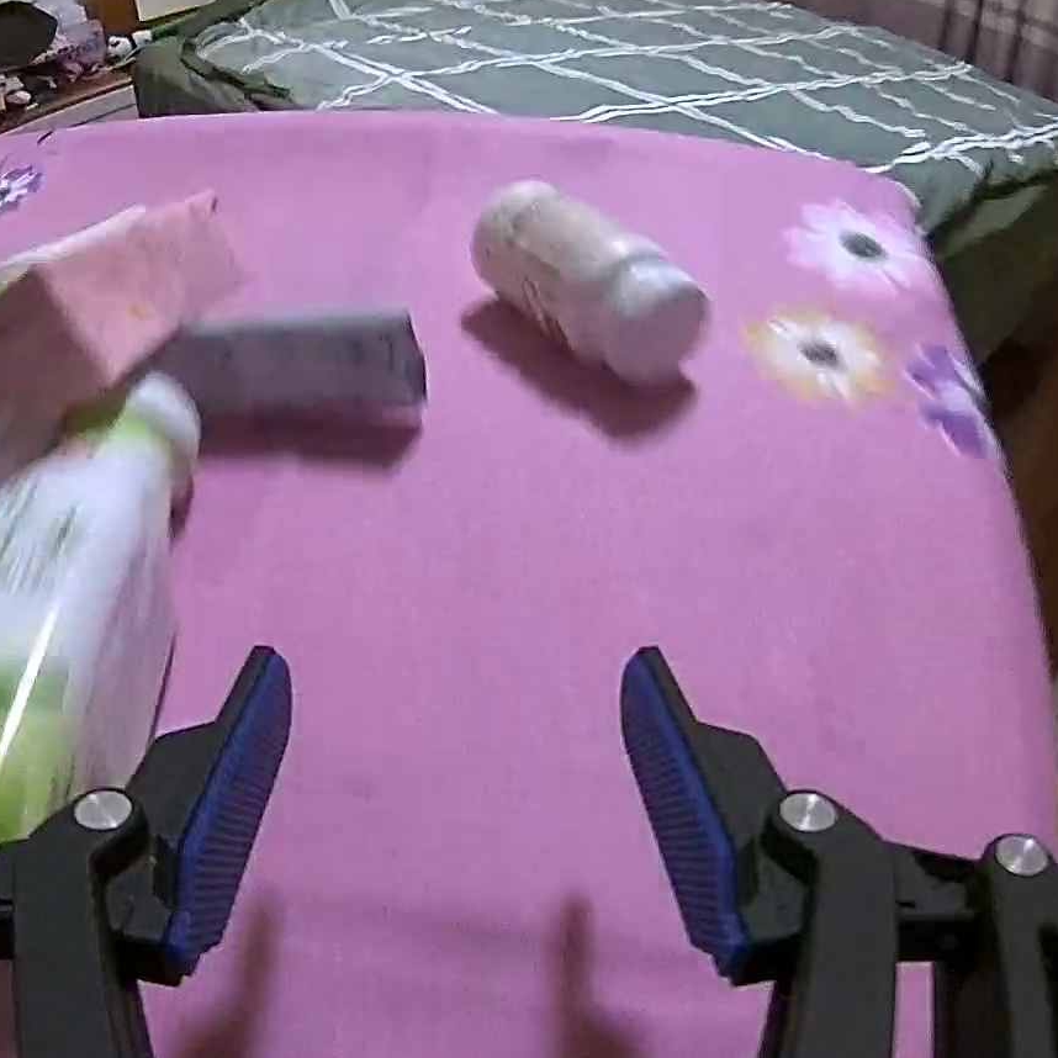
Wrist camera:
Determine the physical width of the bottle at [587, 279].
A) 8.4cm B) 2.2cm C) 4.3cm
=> C
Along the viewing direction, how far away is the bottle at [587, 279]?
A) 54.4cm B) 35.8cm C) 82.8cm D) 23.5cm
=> D
